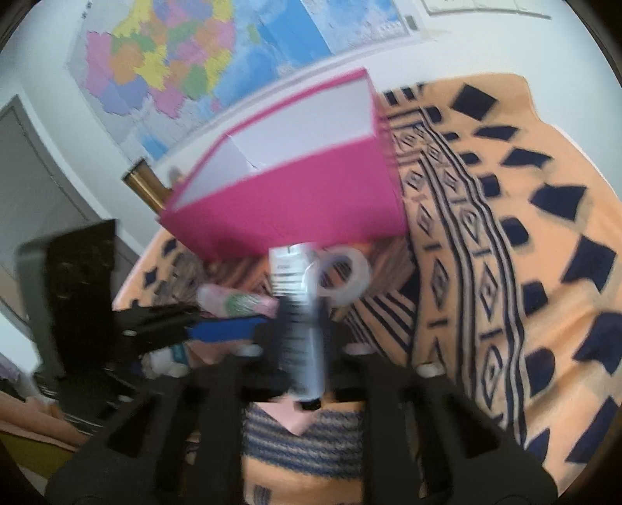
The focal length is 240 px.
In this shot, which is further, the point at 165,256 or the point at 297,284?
the point at 165,256

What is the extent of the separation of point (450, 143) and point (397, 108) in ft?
0.359

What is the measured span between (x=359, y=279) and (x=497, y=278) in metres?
0.115

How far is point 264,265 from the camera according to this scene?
279 millimetres

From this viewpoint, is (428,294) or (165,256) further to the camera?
(165,256)

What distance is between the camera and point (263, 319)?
0.158 m

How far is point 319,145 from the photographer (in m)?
0.405

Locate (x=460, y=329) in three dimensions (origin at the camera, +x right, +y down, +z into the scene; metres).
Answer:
(0.108, 0.058, 0.128)

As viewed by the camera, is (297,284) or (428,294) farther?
(428,294)

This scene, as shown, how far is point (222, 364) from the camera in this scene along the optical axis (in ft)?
0.231

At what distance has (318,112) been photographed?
0.353 metres

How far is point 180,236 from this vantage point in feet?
0.982

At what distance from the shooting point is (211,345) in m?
0.197

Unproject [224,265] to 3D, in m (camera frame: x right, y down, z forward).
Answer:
(-0.107, 0.029, 0.320)

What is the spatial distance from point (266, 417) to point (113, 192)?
126.3 centimetres

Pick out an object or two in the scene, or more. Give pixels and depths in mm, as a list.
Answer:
- blurred grey-white tube [301, 319]: 116 mm
- map [202, 58]: 346 mm

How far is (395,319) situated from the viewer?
0.161 meters

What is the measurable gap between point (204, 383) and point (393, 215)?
18.1cm
